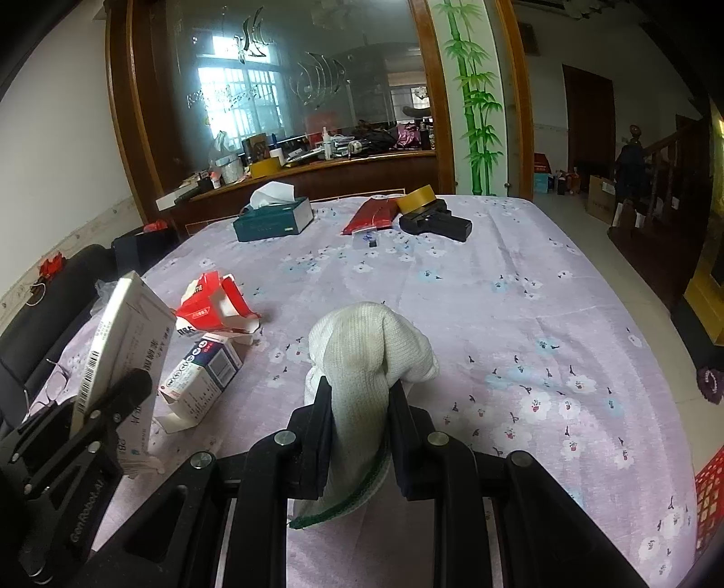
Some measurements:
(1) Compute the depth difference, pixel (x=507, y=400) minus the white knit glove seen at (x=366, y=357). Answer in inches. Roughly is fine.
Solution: 3 inches
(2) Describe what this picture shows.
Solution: Black gripper jaws hold a white knitted item above a table with a floral lilac cloth, with small boxes, a tissue box and a roll of yellow tape on it and a large mirror behind.
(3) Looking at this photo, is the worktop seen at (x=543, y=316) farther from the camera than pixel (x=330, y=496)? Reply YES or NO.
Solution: YES
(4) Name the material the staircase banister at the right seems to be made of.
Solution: Dark wood
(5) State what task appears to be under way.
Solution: A robot gripper is holding up a piece of white fabric over a table with various items on it.
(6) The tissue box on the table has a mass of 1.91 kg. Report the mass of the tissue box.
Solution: 1.91 kg
